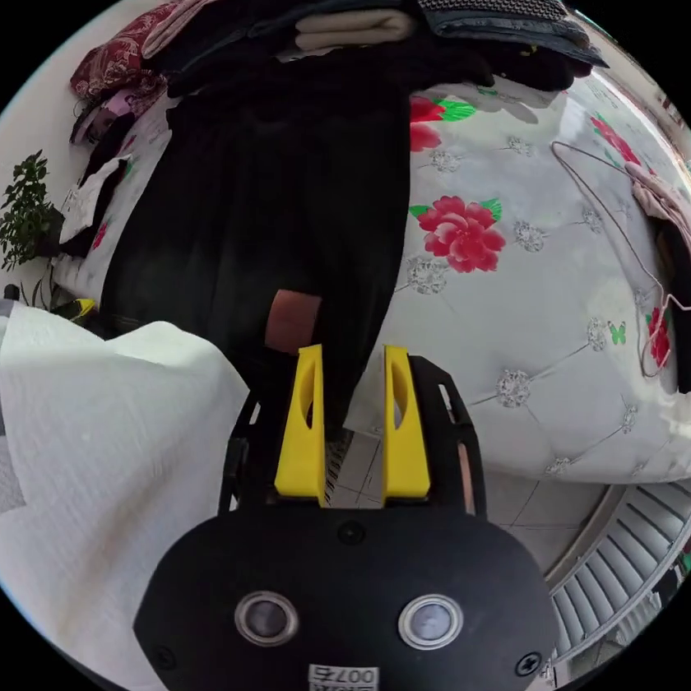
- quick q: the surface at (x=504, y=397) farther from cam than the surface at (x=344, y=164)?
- nope
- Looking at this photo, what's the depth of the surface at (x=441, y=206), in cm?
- 20.3 cm
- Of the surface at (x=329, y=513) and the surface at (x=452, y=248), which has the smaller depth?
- the surface at (x=329, y=513)
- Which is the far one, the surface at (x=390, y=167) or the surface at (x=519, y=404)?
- the surface at (x=390, y=167)
